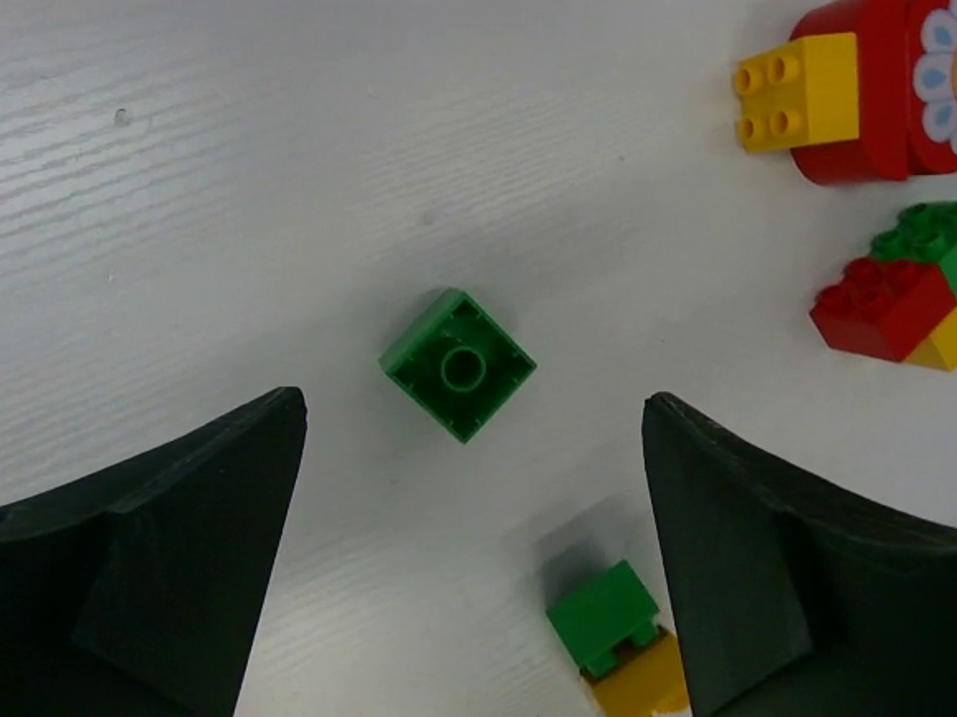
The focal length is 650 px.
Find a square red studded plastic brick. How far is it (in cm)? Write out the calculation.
Pixel: (886, 304)
Edge pixels: (838, 349), (922, 265)
Size in the image = sqrt((922 - 838)^2 + (349 - 265)^2) = 119 px
Real size ≈ 4.0 cm
Depth = focal length * real size / size in the image = 650 * 4.0 / 119 = 21.8 cm
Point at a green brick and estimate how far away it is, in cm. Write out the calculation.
Pixel: (457, 362)
Edge pixels: (414, 322), (500, 404)
Size in the image = sqrt((500 - 414)^2 + (404 - 322)^2) = 119 px
Real size ≈ 3.5 cm
Depth = focal length * real size / size in the image = 650 * 3.5 / 119 = 19.1 cm
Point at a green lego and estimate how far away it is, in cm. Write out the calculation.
Pixel: (610, 610)
Edge pixels: (566, 648), (648, 593)
Size in the image = sqrt((648 - 566)^2 + (648 - 593)^2) = 99 px
Real size ≈ 3.1 cm
Depth = focal length * real size / size in the image = 650 * 3.1 / 99 = 20.4 cm
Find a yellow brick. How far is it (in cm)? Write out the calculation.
Pixel: (799, 90)
Edge pixels: (793, 40), (801, 145)
Size in the image = sqrt((801 - 793)^2 + (145 - 40)^2) = 105 px
Real size ≈ 3.1 cm
Depth = focal length * real size / size in the image = 650 * 3.1 / 105 = 19.2 cm
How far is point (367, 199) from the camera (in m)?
0.187
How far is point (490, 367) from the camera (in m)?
0.193
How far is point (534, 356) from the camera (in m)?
0.211
